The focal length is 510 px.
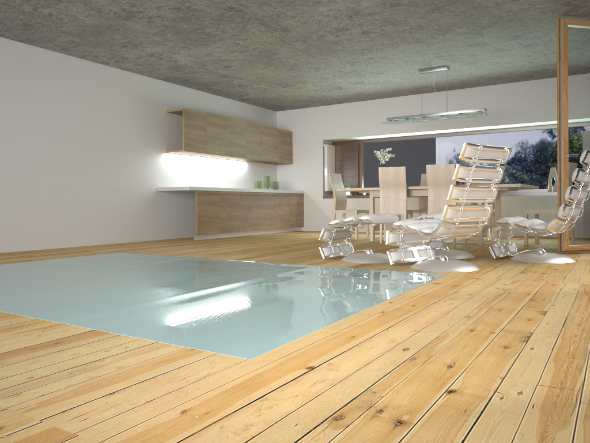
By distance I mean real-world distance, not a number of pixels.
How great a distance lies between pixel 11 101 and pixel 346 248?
4202 millimetres

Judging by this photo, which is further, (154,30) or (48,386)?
(154,30)

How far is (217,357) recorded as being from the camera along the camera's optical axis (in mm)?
1772

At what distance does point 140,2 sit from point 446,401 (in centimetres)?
464

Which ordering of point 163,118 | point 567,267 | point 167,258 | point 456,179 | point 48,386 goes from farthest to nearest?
point 163,118 > point 167,258 > point 567,267 > point 456,179 > point 48,386

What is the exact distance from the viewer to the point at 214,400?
4.53ft

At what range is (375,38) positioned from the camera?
19.5ft

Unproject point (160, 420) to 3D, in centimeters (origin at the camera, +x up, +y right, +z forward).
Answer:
(-53, -33, 126)

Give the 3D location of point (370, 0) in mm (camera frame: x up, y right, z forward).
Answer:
(1941, 717, 4834)

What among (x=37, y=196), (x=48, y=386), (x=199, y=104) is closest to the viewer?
(x=48, y=386)

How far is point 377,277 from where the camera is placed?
3.65 meters

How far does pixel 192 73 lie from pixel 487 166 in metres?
4.93

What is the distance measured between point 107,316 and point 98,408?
3.84ft

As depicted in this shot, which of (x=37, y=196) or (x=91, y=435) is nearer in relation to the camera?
(x=91, y=435)

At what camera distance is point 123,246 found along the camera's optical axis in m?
6.69

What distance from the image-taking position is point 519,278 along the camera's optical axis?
3.56m

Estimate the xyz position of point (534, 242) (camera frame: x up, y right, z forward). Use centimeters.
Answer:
(-48, 319, 681)

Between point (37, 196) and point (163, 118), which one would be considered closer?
point (37, 196)

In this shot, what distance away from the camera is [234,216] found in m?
8.35

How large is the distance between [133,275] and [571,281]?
3096 millimetres

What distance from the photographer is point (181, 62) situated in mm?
6885

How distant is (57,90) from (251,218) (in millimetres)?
3637

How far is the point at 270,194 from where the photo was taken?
30.3 feet
